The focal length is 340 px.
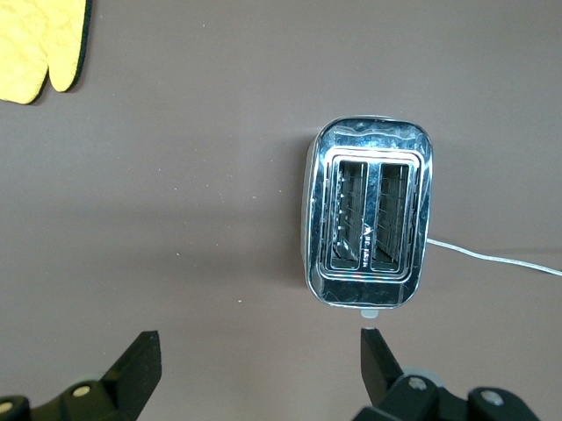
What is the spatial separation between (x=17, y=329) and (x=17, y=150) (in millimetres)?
338

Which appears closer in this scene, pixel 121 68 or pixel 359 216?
pixel 359 216

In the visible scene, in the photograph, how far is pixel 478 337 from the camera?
0.635 metres

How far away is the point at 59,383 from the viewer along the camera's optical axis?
655 millimetres

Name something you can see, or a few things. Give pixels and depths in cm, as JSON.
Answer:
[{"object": "cream chrome-topped toaster", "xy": [369, 224], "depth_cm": 43.2}]

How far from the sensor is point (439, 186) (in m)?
0.602

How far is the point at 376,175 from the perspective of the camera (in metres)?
0.425

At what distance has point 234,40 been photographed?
1.893 feet

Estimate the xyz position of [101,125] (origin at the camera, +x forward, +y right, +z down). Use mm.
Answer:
(595, -320, -152)

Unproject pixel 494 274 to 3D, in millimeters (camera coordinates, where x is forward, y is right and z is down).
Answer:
(621, 390, 116)

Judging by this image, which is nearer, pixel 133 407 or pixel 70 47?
pixel 133 407

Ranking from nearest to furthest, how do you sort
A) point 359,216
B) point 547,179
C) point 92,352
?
point 359,216 < point 547,179 < point 92,352

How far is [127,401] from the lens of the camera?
120mm

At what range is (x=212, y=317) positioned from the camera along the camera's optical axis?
2.089ft

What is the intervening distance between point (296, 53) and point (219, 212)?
307 mm

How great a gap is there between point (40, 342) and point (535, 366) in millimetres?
944

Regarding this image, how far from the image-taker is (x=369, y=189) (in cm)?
42.8

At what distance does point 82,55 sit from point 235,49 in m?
0.259
